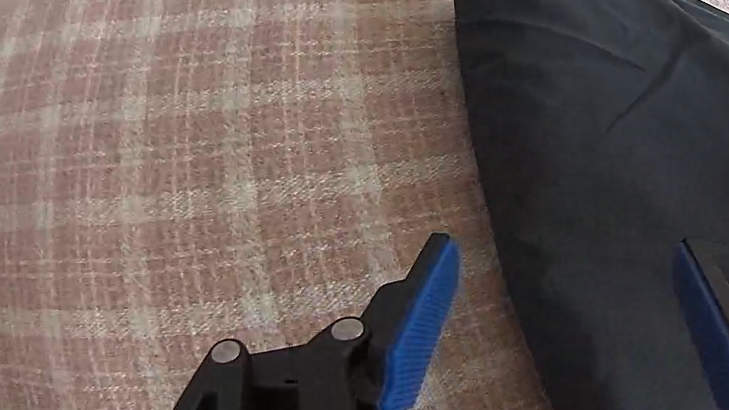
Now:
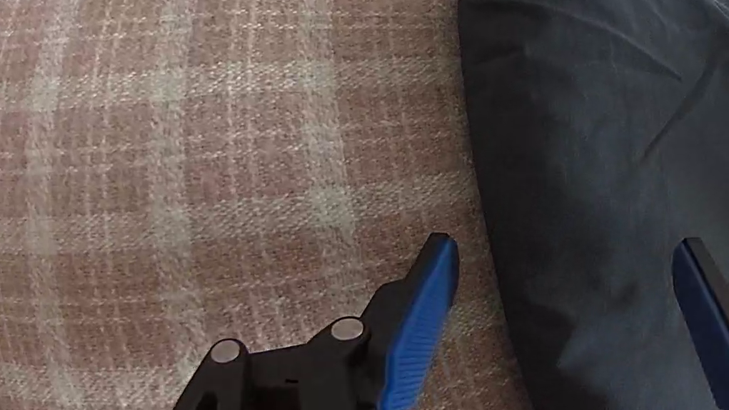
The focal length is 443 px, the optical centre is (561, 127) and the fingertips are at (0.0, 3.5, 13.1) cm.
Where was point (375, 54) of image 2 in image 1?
[393, 69]
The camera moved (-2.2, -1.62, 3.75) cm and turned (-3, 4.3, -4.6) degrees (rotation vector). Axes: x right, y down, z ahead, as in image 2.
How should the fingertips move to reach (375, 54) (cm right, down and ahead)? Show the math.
Same point in image 1: (393, 69)
Lens distortion: significant, but it mostly cancels in the depth
Without the rotation = (393, 69) rotated by (3, -4.3, 4.6) degrees = (358, 28)
Parallax in y = 28 − 54 = -26 px
Pixels from centre = 28 − 127 = -99 px
Depth = (focal length × move down − pixels from centre × move ahead) ÷ parallax = (443 × (-1.62) − (-99) × 3.75) ÷ (-26) = (-717.66 − (-371.25)) ÷ (-26) = -346.41 ÷ (-26) = 13.3 cm
Right of the camera ≈ -6.0 cm
Down from the camera ≈ -2.3 cm
From the fingertips = (right, down, depth) − fingertips = (-6.0, -2.3, 13.3) − (0.0, 3.5, 13.1) = (-6.0, -5.8, 0.2) cm
Between the fingers? no
